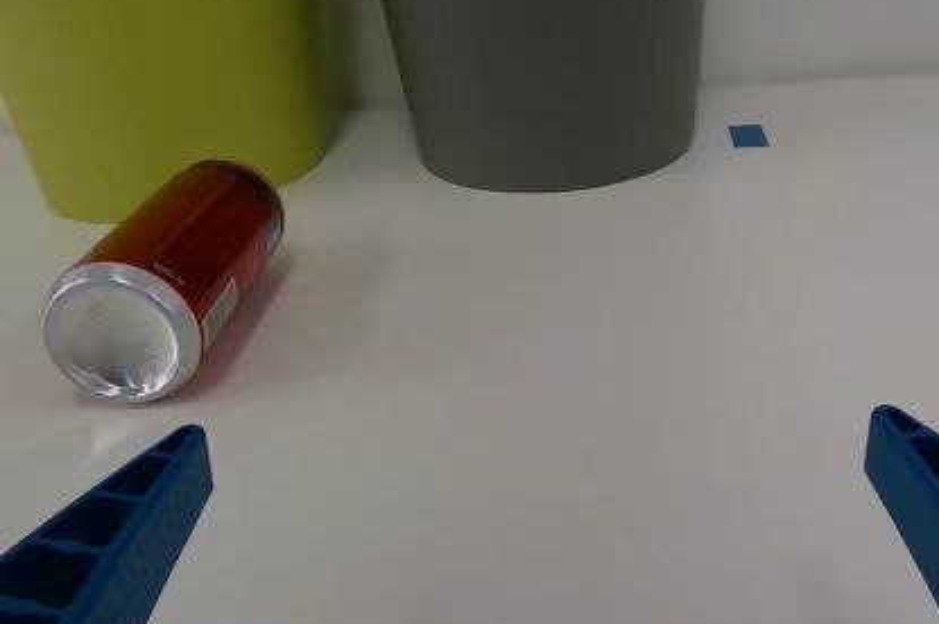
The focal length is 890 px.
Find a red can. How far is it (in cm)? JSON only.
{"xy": [141, 310], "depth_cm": 27.8}
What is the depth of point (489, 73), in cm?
42.5
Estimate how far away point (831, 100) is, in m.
0.550
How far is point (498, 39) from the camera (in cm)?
41.6
